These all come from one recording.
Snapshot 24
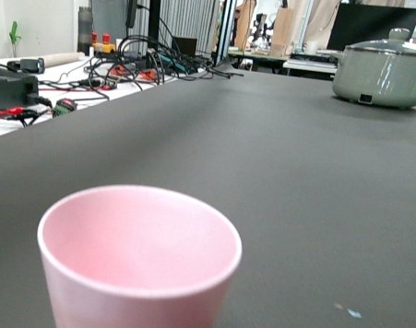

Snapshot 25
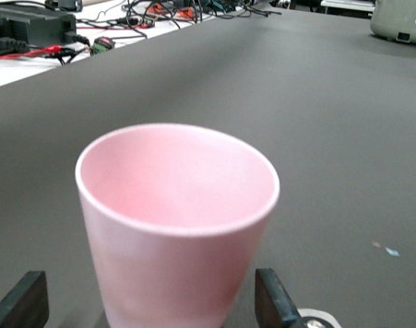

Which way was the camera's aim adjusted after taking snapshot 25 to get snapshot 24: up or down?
Up.

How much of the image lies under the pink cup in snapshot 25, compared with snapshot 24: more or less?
More.

